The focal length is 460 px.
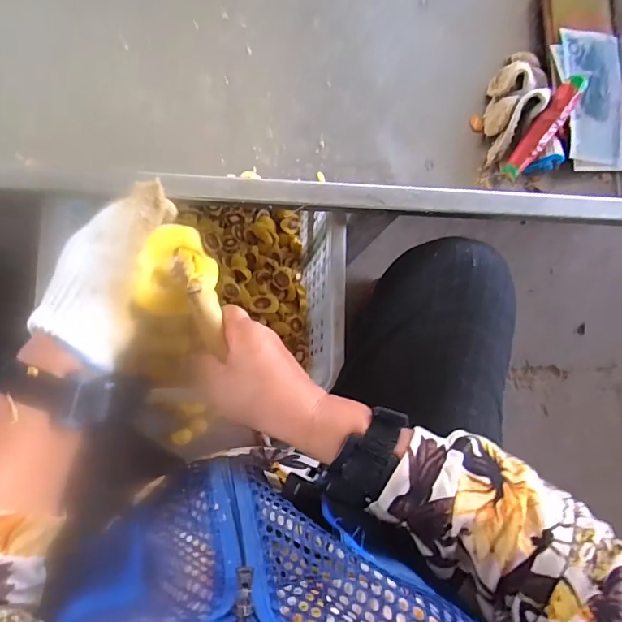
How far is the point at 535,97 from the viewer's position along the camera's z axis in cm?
47.6

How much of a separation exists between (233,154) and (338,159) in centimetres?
10.3

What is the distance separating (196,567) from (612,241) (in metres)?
1.152

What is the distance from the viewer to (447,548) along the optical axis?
0.892ft

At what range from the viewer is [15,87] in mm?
422

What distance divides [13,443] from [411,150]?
1.420 feet

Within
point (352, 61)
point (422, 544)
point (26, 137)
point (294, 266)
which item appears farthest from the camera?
point (294, 266)

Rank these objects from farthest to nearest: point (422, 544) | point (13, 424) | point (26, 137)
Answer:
1. point (26, 137)
2. point (422, 544)
3. point (13, 424)

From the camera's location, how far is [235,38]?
1.515ft

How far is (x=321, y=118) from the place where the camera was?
18.30 inches

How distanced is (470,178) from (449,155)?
33 mm

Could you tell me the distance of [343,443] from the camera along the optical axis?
11.23 inches

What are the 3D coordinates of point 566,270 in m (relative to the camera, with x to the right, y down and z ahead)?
(0.535, -0.082, 1.013)

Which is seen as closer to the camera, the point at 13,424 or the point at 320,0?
the point at 13,424

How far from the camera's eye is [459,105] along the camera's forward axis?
20.17 inches

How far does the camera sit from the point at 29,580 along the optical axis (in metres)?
0.255

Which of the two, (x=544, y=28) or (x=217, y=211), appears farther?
(x=217, y=211)

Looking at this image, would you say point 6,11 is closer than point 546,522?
No

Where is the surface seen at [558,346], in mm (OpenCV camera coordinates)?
(515, 76, 997)

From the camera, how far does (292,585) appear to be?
220mm

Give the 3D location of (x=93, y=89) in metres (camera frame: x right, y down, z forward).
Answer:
(-0.207, -0.209, 0.434)

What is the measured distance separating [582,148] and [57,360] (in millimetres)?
539

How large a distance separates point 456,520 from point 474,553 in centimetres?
2.1
